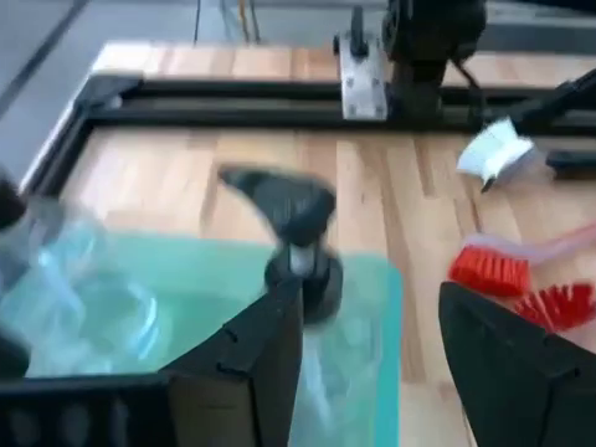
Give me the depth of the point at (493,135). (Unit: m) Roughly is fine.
The range from the camera to the point at (493,135) is 0.39 m.
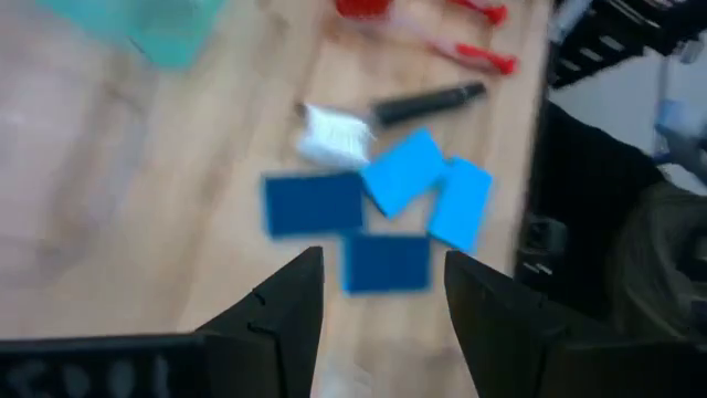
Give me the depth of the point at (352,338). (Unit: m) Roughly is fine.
The range from the camera to the point at (352,338) is 0.38 m.
